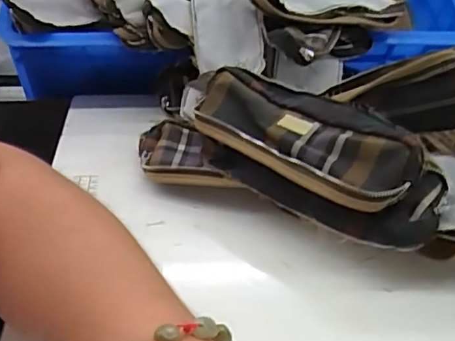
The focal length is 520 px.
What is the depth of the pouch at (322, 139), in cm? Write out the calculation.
Edges: (206, 83), (416, 180)
True span ≈ 18.6 cm
Span in the image = √((416 - 206)² + (180 - 83)²) = 231 px
Distance = focal length × true span / span in the image = 520 × 18.6 / 231 = 41.9 cm
